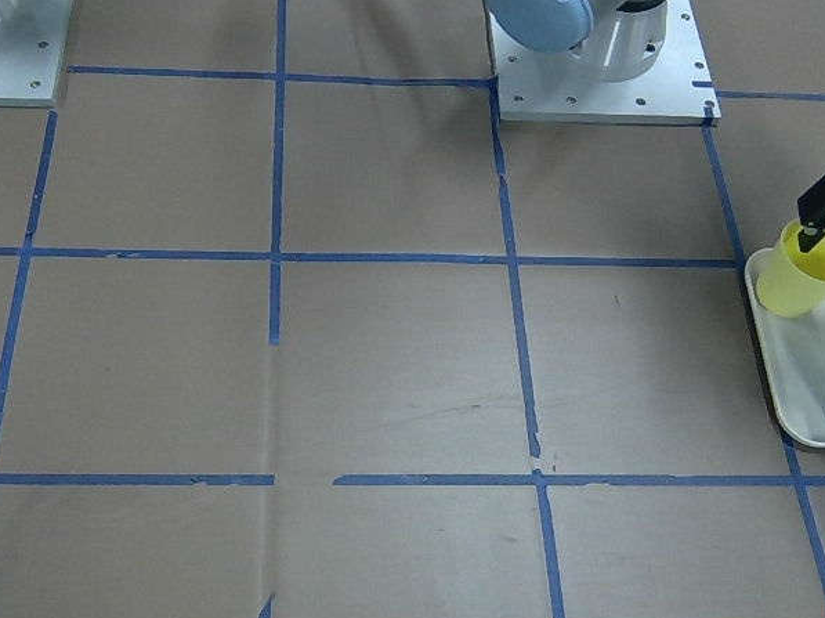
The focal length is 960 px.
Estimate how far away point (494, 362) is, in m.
0.925
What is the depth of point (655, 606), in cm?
81.3
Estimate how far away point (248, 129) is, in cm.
104.5
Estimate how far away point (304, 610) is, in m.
0.799
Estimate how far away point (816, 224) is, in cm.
87.3
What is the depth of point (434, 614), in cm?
80.1
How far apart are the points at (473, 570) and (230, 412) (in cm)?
25.8
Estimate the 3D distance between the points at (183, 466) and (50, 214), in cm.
31.5
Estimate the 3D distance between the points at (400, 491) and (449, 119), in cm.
44.4
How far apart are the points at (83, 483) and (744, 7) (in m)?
0.959
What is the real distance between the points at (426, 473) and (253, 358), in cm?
19.5
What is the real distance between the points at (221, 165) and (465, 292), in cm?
29.5
